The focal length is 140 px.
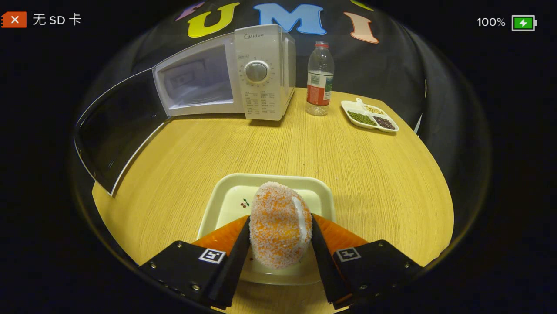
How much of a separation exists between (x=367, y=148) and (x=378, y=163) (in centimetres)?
4.7

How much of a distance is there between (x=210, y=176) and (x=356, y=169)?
24.0 cm

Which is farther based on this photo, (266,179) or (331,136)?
(331,136)

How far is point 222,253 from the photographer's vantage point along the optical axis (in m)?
0.065

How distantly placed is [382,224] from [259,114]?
31.5 cm

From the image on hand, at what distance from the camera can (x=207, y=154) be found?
0.241m

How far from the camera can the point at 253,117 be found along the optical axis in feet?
0.940

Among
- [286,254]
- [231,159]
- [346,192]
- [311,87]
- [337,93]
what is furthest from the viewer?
[337,93]

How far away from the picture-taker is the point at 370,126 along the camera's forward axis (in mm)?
279

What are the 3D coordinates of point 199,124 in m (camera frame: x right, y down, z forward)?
(-0.219, -0.112, 0.328)

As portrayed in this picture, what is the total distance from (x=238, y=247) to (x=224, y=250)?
0.45 inches

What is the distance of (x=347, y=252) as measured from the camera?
6.1cm

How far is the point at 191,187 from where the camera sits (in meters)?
0.187

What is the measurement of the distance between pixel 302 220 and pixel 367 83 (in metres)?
0.778

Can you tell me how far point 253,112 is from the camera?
0.275m

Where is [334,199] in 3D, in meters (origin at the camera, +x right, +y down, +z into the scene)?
(0.075, 0.060, 0.174)

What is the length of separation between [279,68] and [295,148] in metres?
0.169

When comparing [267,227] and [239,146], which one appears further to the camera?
[239,146]

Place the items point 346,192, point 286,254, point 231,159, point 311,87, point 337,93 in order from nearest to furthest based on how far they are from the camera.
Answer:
point 286,254 → point 346,192 → point 231,159 → point 311,87 → point 337,93

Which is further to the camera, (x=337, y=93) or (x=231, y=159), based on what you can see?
(x=337, y=93)

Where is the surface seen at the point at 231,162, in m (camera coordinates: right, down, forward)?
(-0.080, 0.005, 0.225)

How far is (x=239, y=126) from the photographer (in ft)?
1.005

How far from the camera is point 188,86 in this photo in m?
0.286
